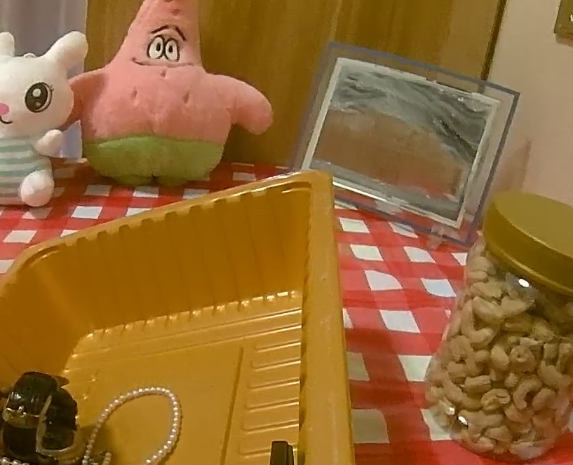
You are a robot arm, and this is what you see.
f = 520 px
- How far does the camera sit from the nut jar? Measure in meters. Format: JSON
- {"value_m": 0.246}
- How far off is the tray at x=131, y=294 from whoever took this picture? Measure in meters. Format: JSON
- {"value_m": 0.287}
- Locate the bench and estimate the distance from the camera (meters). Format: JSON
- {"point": null, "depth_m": null}
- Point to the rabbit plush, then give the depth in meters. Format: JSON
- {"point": [12, 126], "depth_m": 0.451}
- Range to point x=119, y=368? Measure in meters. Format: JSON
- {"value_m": 0.255}
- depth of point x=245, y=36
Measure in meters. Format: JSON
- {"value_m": 0.589}
